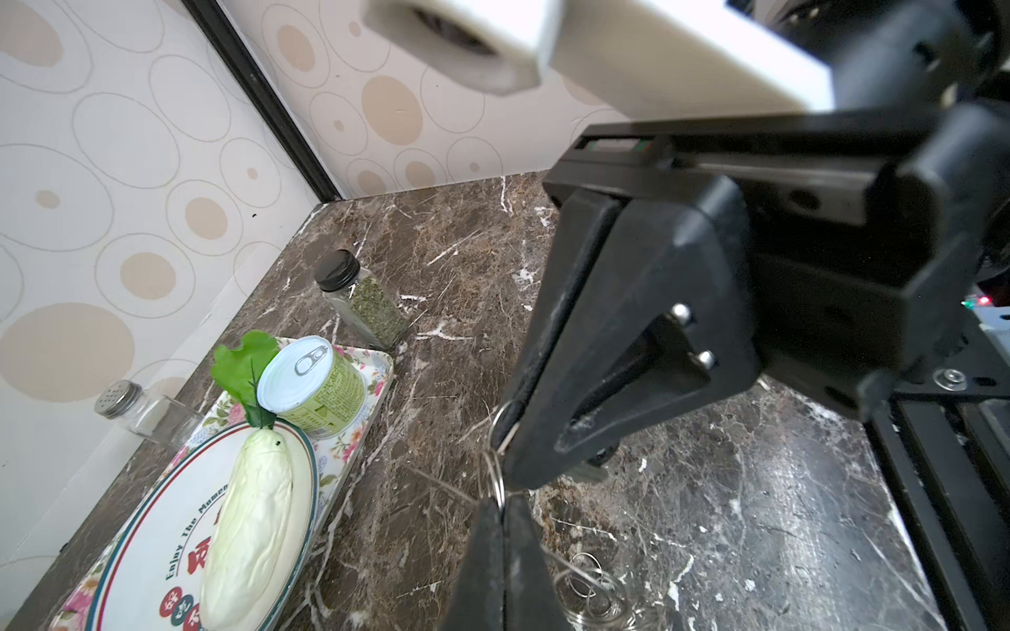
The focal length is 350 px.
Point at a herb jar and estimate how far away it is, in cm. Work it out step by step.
Location: (364, 299)
Edge pixels: (325, 255), (396, 344)
Size in pixels = sqrt((396 - 325)^2 + (344 - 255)^2) = 114 px
Actual size: about 11.5 cm
Distance from the camera = focal length * actual size / size in pixels = 350 * 11.5 / 114 = 35.3 cm
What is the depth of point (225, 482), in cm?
34.0
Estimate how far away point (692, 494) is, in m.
0.245
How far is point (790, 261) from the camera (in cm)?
7.8
